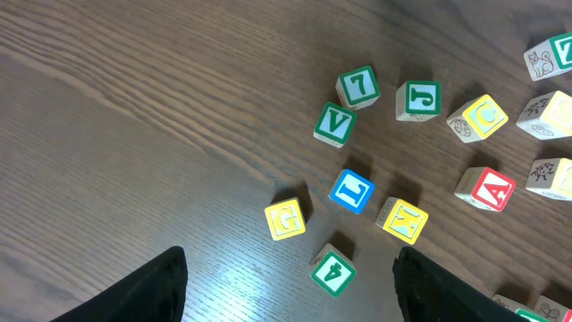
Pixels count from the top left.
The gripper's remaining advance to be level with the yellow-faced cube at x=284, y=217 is 5.4 inches.
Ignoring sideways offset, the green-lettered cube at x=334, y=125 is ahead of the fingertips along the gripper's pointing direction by 6.9 inches.
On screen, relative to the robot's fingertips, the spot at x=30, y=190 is higher.
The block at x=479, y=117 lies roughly 9.4 inches from the fingertips.
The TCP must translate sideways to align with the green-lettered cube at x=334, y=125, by 1.6 inches to the right.
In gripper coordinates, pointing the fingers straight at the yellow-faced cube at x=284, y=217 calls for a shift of 0.1 inches to the left and 3.3 inches down.
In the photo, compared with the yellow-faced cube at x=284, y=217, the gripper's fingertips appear lower.
